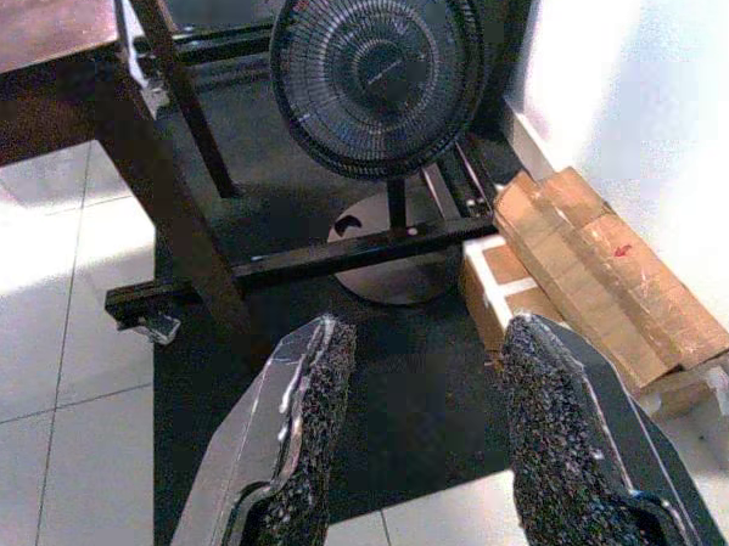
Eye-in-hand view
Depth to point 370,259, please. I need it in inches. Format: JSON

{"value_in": 35.9}

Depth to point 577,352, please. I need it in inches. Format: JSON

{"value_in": 3.3}

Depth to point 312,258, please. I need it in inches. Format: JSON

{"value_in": 35.1}

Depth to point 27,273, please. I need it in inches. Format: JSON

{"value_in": 42.8}

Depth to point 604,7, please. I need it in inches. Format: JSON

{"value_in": 30.9}

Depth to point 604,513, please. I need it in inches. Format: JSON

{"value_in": 2.5}

